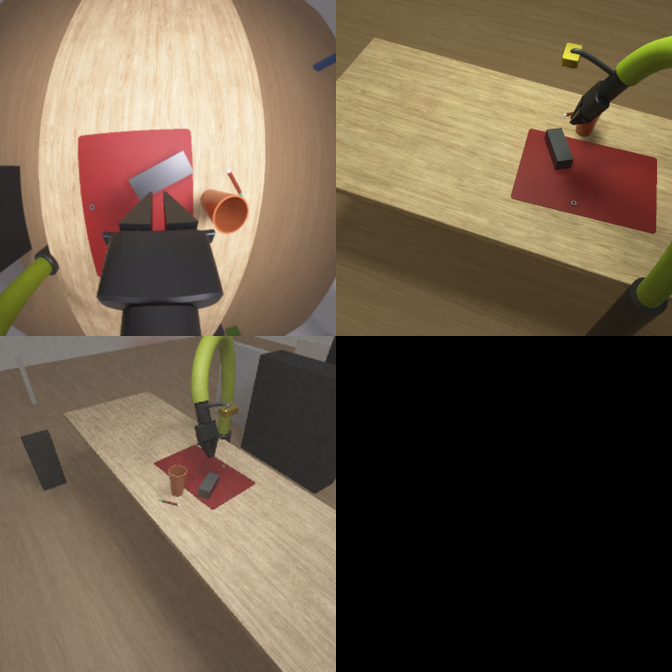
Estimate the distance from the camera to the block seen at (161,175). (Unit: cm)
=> It's about 30.0 centimeters away.
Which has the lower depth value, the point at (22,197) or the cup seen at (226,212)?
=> It looks like the cup seen at (226,212) is nearer.
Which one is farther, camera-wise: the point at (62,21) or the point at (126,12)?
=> The point at (62,21), by depth.
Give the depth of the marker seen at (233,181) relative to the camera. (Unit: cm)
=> That's 34.9 centimeters.
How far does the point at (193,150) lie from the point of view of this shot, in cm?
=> 34.8 centimeters.
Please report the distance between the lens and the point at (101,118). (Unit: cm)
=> Looks like 32.7 centimeters.
